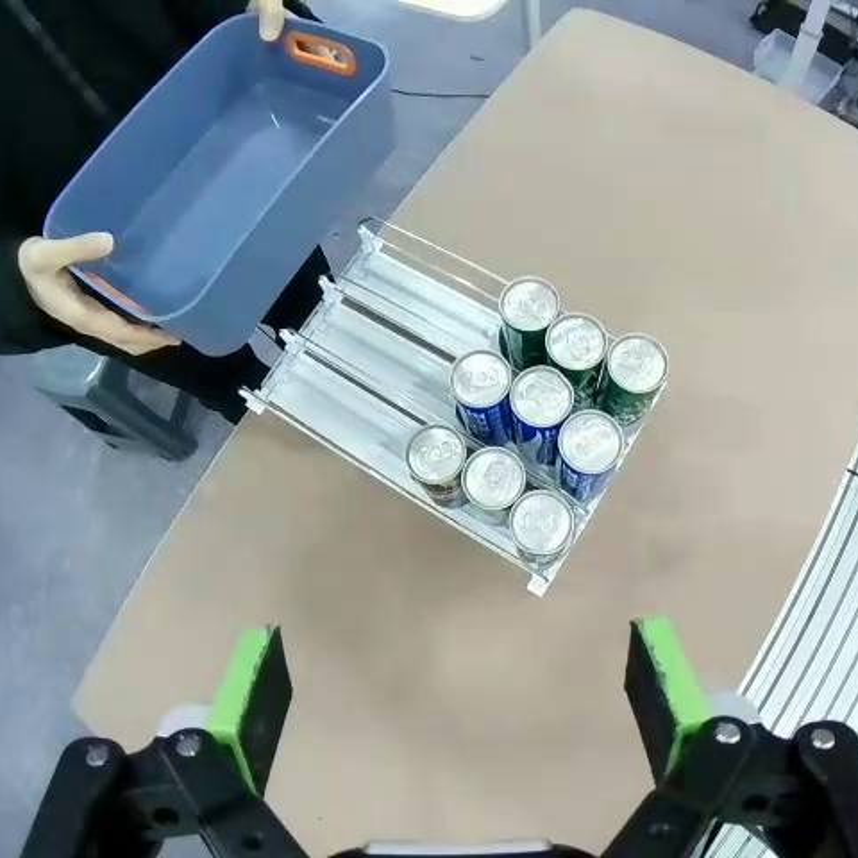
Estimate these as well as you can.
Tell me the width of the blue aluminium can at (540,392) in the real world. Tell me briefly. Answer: The blue aluminium can at (540,392): about 4.3 cm.
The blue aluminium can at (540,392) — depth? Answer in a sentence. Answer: The depth is 51.2 cm.
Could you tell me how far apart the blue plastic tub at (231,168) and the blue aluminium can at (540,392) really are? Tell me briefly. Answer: 34.3 cm
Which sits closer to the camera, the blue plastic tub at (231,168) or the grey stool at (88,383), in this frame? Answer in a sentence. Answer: The blue plastic tub is closest.
